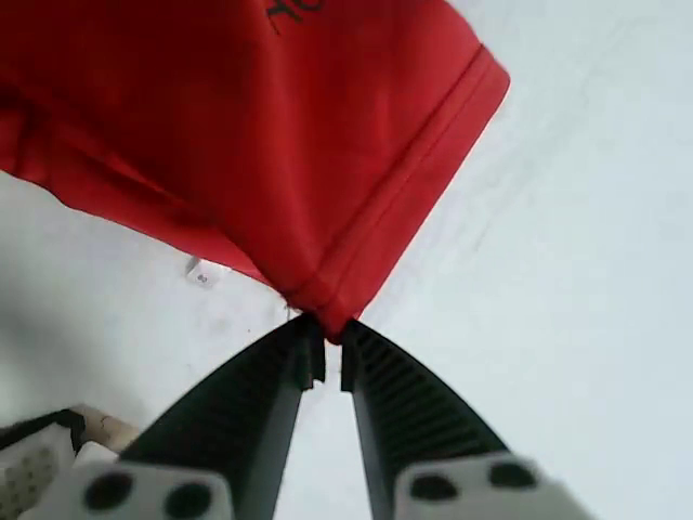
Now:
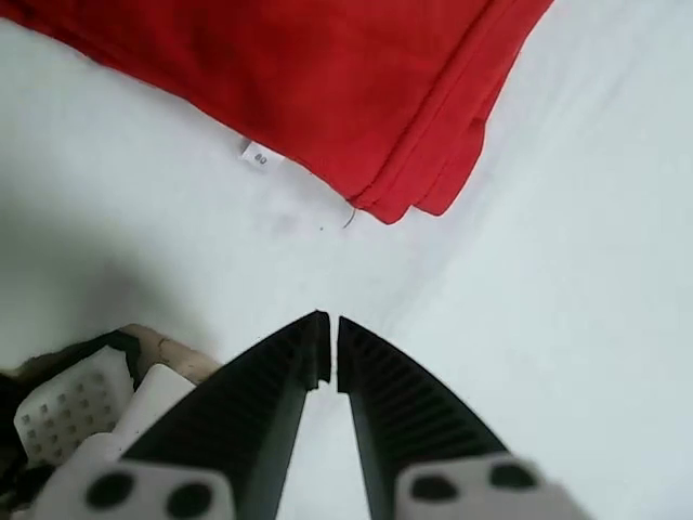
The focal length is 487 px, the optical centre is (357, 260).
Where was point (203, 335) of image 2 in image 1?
[141, 415]
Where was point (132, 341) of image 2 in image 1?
[78, 419]
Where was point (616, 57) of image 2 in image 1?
[484, 218]
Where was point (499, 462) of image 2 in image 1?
on the gripper
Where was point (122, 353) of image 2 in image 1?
[68, 430]
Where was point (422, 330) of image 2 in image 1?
[333, 417]
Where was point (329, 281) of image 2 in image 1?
hidden
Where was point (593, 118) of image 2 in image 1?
[468, 260]
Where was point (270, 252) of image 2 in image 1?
[205, 349]
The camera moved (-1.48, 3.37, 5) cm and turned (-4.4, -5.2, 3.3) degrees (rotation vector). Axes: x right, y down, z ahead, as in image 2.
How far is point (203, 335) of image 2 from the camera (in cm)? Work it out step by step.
Same point in image 1: (141, 415)
Lens distortion: small
Corrected for the turn = (141, 415) rotated by (4.4, 5.2, -3.3) degrees = (204, 380)
Parallax in y = 380 − 335 = 45 px
Pixels from centre = 380 − 260 = 120 px
Depth = (focal length × move down − pixels from centre × move ahead) ÷ parallax = (487 × 3.37 − 120 × 5) ÷ 45 = (1641.19 − 600) ÷ 45 = 1041.19 ÷ 45 = 23.1 cm
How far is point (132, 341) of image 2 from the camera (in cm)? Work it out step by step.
Same point in image 1: (78, 419)
Lens distortion: small
Corrected for the turn = (78, 419) rotated by (4.4, 5.2, -3.3) degrees = (147, 386)
Parallax in y = 386 − 341 = 45 px
Pixels from centre = 386 − 260 = 126 px
Depth = (focal length × move down − pixels from centre × move ahead) ÷ parallax = (487 × 3.37 − 126 × 5) ÷ 45 = (1641.19 − 630) ÷ 45 = 1011.19 ÷ 45 = 22.5 cm
